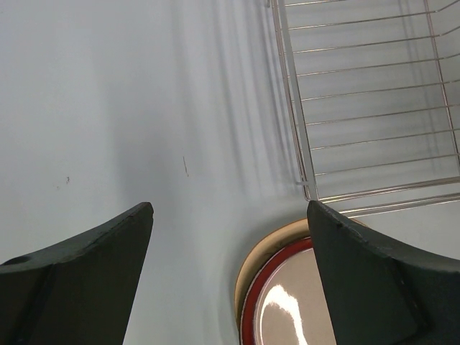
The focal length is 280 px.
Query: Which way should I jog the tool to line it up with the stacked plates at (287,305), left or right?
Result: Right.
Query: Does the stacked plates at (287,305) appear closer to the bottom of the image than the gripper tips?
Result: Yes.
